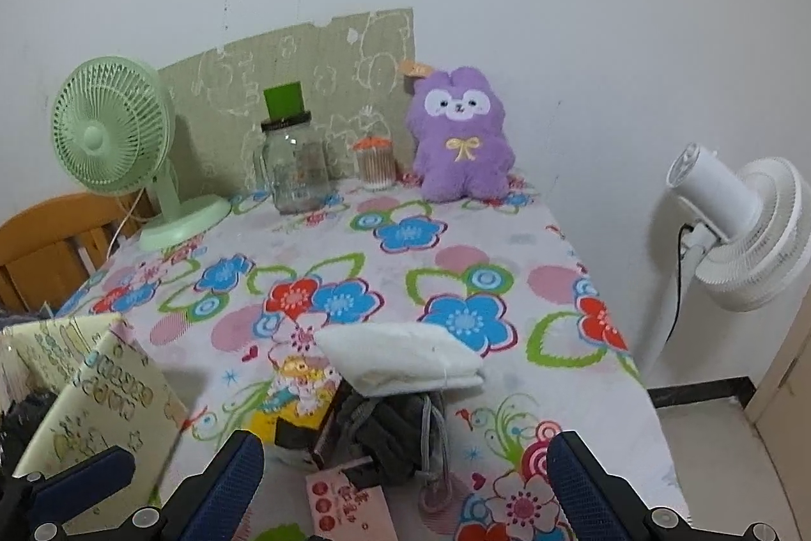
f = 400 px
For an observer way out past the white soft roll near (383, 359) and the green desk fan, facing the camera, which would be the foreground object, the green desk fan or the white soft roll?
the green desk fan
Moving the green desk fan the greatest distance sideways to touch a side border, which border, left or right, would it touch?
right
Would a left-to-right scan of this photo reach the white soft roll before the green desk fan?
no
If the ratio of the length of the white soft roll to the length of the purple plush were reported as greater than 1, would that be an error?
yes
If the gripper always grabs whichever remaining object is closest to the camera, would it grab the white soft roll earlier than the green desk fan?
yes
Would the white soft roll take up less room on the table than the purple plush?
yes
